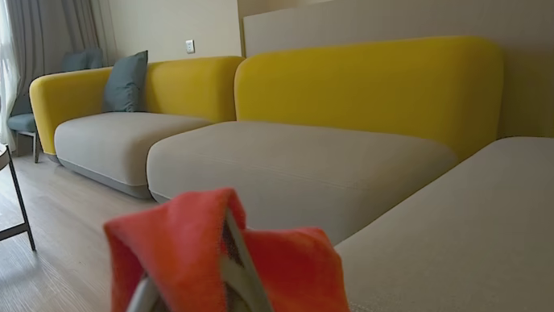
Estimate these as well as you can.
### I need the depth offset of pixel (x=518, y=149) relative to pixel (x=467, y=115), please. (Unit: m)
About -0.20 m

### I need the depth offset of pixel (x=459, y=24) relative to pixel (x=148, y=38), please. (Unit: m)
About -1.37 m

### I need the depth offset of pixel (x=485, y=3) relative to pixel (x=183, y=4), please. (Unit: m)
About -1.09 m

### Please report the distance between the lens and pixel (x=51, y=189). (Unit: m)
About 2.11 m

